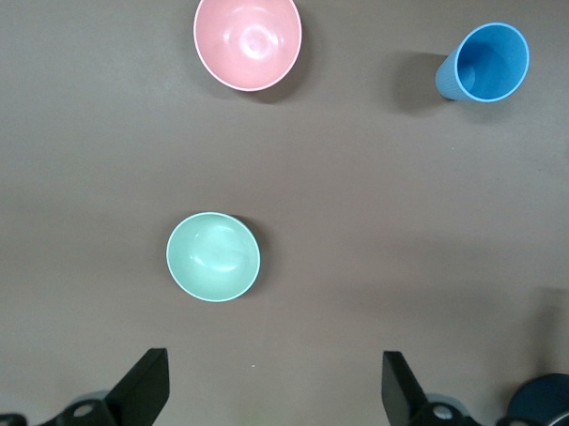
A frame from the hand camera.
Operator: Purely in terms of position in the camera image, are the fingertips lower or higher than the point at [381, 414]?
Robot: Higher.
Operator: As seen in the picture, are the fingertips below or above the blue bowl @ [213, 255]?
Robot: Below.
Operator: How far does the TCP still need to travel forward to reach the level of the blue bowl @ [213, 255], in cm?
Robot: 40.5 centimetres.
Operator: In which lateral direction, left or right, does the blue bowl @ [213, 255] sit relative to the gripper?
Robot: Left.
